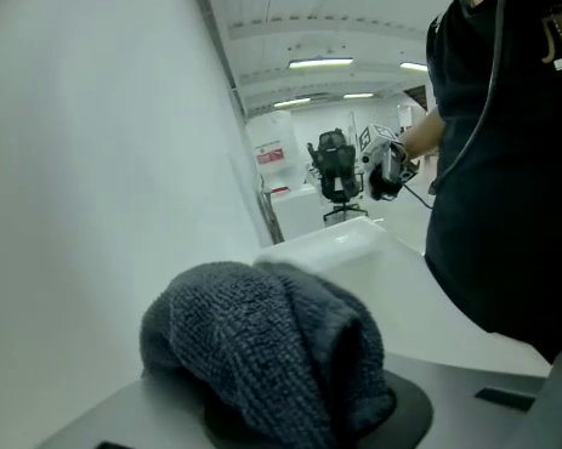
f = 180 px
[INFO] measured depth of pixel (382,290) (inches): 18
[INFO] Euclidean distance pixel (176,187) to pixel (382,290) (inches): 23
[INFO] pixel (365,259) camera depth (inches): 21
